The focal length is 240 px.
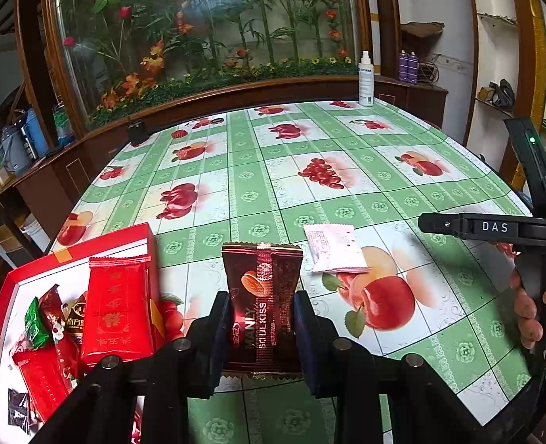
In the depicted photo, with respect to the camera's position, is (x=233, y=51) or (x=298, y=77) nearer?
(x=233, y=51)

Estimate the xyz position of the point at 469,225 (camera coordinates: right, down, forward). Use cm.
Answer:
(14.3, 0.0, 13.4)

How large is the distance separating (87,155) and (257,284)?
159.2 centimetres

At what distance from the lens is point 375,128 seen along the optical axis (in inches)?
19.24

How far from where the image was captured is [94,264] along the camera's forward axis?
0.585ft

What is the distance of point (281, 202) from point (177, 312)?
0.592 feet

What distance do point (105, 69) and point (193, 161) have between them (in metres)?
1.215

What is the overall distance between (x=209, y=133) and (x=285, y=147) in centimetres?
23.1

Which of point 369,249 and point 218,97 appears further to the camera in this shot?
point 218,97

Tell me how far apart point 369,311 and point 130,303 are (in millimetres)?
191

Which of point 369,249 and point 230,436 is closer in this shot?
point 230,436

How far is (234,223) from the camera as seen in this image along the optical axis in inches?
11.15

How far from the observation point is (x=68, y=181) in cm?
108.1

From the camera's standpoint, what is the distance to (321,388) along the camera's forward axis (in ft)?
0.199

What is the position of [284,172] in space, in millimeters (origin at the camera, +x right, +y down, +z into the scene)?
(18, -74, 361)

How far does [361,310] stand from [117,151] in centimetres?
68.4

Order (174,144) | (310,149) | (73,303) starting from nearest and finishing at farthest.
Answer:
(73,303) < (310,149) < (174,144)

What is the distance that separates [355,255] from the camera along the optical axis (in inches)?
8.98

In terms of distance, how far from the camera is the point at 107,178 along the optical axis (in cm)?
44.7

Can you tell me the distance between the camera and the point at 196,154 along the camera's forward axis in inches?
18.15

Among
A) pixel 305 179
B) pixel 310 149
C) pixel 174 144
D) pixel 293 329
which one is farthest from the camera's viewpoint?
pixel 174 144

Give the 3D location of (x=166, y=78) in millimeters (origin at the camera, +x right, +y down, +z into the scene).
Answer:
(-580, -815, 1101)

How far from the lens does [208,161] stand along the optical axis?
42.7 cm
